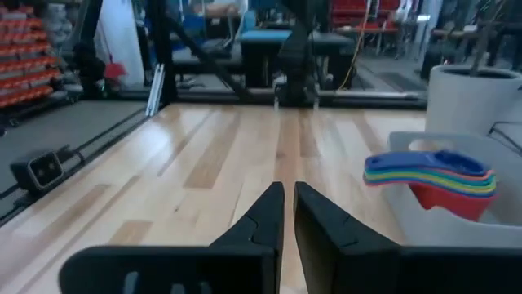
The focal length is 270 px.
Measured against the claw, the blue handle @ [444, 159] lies right.
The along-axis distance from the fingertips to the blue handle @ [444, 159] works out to 7.7 inches.
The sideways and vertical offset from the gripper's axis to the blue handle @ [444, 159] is 8.0 inches to the right and 2.6 inches down.
